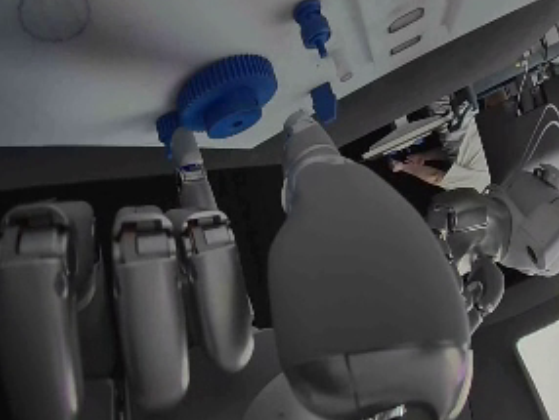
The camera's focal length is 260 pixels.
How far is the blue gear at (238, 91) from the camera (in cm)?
13.5
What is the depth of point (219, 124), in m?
0.143
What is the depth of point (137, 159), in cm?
23.0
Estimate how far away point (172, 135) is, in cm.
14.9
